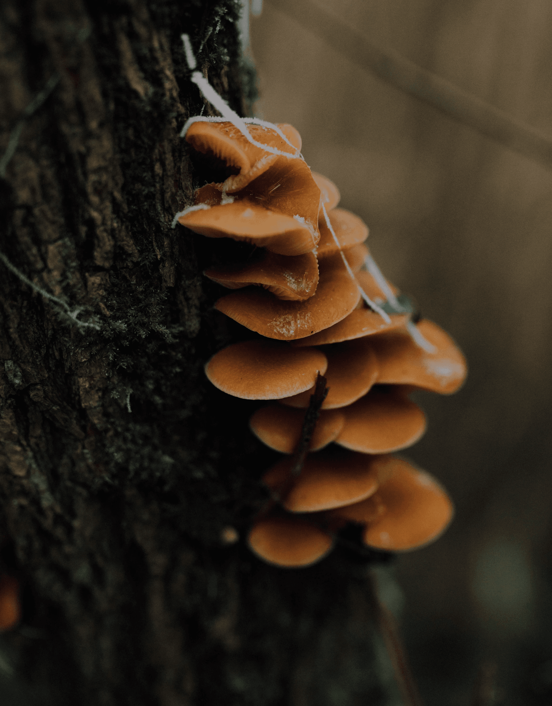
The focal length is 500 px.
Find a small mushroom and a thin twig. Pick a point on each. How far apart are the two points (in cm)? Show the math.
Small mushroom: at (294, 312), depth ≈ 14.4 cm
Thin twig: at (309, 423), depth ≈ 14.9 cm
Offset across the image ≈ 3.3 cm
Depth offset = 14.9 - 14.4 = 0.5 cm
Distance = sqrt(offset across the image^2 + depth offset^2) = sqrt(3.3^2 + 0.5^2) = 3.3 cm
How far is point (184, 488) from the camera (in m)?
0.179
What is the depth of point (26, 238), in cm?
12.3
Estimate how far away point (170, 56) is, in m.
0.126
